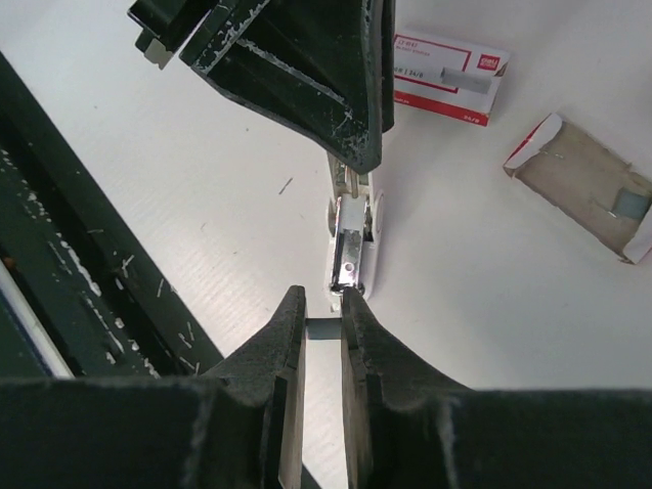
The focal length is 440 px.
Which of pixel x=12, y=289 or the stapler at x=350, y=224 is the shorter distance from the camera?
stapler at x=350, y=224
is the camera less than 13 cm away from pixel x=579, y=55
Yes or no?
no
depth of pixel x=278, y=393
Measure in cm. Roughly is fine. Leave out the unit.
7
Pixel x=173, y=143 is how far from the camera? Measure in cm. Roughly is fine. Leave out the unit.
28
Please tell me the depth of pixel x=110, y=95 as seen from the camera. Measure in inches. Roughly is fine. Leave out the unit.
12
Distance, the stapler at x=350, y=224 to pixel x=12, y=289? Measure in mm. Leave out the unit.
239
